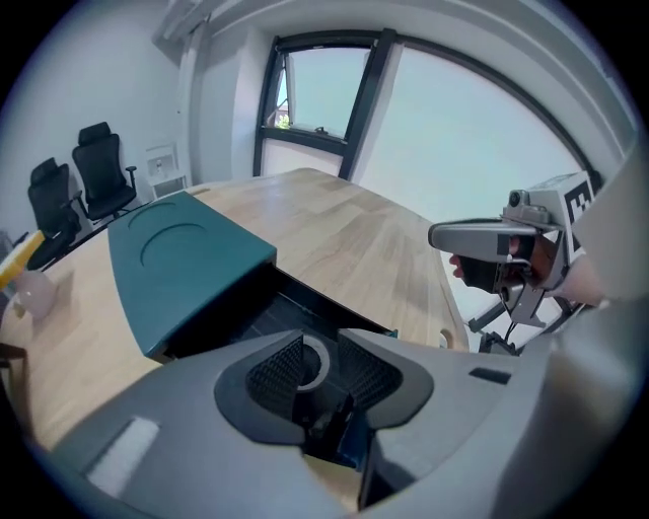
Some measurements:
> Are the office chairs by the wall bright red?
No, the office chairs by the wall are black.
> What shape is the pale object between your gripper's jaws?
Round, like a ring
> Given point (x=192, y=174) and point (x=348, y=291), return the one farther from the camera.
Point (x=192, y=174).
> From where this photo was taken, how far away is point (x=400, y=125)? Roughly is fine.
29 inches.
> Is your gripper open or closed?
Partly open
> camera to point (x=404, y=257) distance pls
Roughly is fine.
14 inches.
> Estimate how far from the lens the spot near (x=255, y=319) is. Roughly is fine.
6 inches.
